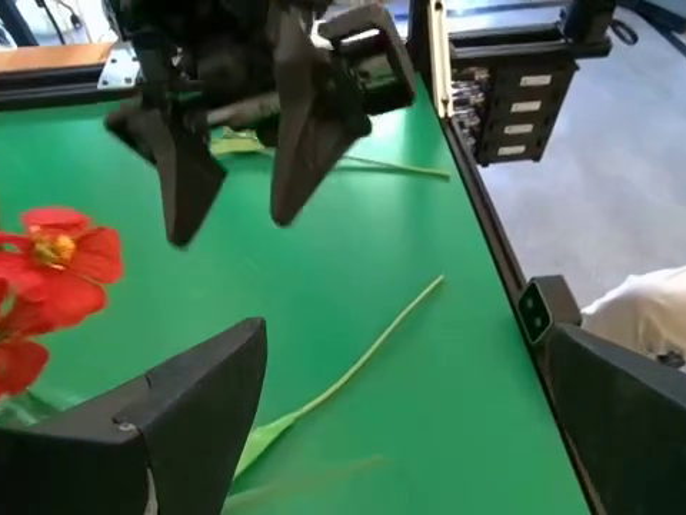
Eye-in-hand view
Estimate how far from the lens pixel 310,179 is. (in cm)
roughly 23.2cm
Pick the farther one: pixel 192,85 or pixel 503,366.
pixel 503,366
If I'm looking through this camera, how far away is pixel 143,362 (cm)?
roughly 40.7cm
closer one? pixel 219,263 / pixel 140,180
pixel 219,263
Distance between pixel 192,85 and pixel 143,362 please
(in cm)
roughly 25.6cm
